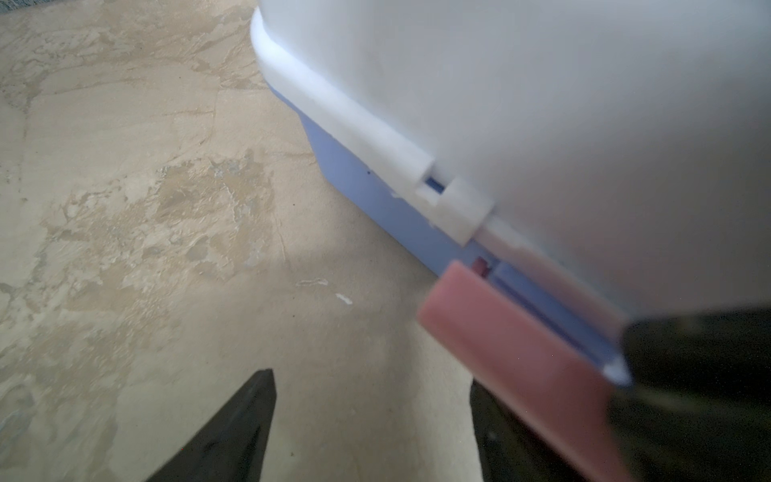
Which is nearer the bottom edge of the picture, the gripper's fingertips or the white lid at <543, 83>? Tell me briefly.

The gripper's fingertips are nearer the bottom of the picture than the white lid at <543, 83>.

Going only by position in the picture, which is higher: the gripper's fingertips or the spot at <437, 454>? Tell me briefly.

The gripper's fingertips are higher in the picture.

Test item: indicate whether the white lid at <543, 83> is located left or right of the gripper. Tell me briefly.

To reach the white lid at <543, 83>, the hand has to go right.

